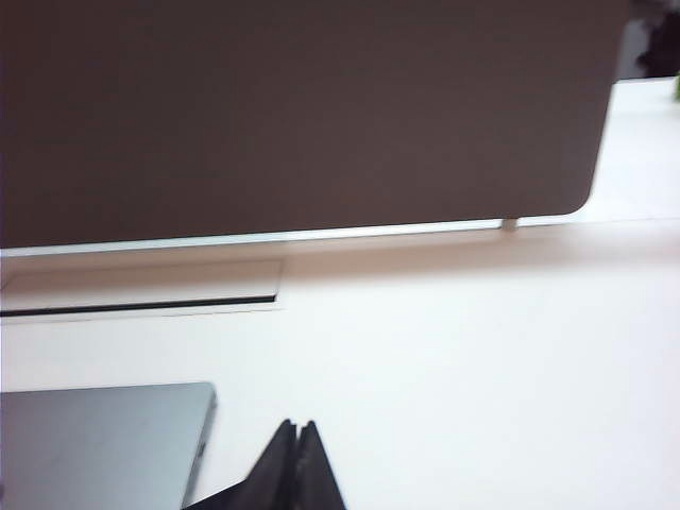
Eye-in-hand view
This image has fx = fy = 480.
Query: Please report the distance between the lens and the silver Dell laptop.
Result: 39.9 centimetres.
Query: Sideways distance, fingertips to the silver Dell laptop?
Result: Left 19.5 centimetres.
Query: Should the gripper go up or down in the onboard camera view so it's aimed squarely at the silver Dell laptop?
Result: Down.
